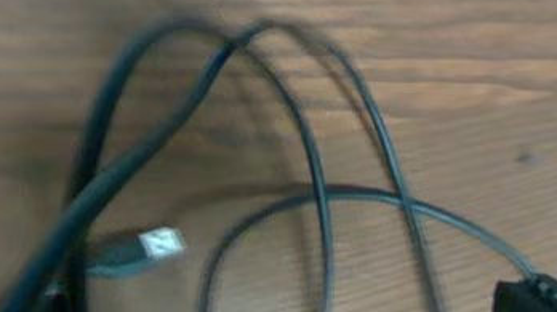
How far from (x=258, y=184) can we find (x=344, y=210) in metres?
0.043

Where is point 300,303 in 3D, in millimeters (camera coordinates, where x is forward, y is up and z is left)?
(228, -63, -9)

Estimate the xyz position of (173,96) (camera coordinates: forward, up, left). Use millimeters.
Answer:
(238, 27, 48)

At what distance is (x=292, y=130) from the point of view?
0.820ft

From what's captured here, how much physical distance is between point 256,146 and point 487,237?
12.6 cm

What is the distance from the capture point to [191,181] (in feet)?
0.752

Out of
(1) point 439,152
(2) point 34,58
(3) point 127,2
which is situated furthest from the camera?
(1) point 439,152

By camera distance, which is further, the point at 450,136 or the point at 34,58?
the point at 450,136

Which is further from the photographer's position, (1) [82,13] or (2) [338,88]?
(2) [338,88]

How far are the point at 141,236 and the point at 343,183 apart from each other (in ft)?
0.314

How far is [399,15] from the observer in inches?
11.36

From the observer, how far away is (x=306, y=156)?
0.815ft

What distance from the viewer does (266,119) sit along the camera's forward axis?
0.813 feet

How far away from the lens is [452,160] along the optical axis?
10.67 inches

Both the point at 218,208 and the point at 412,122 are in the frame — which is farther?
the point at 412,122

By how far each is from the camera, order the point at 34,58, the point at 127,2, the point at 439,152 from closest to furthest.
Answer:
the point at 34,58, the point at 127,2, the point at 439,152

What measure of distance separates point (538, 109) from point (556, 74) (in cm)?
3.1

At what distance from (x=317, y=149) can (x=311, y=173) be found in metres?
0.013

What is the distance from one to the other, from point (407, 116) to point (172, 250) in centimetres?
13.7

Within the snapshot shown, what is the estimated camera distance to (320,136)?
253mm

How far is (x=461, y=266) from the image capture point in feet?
0.838

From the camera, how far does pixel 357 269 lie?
0.787 ft

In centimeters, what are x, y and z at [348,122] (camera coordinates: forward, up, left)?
(26.0, 1.7, -3.5)
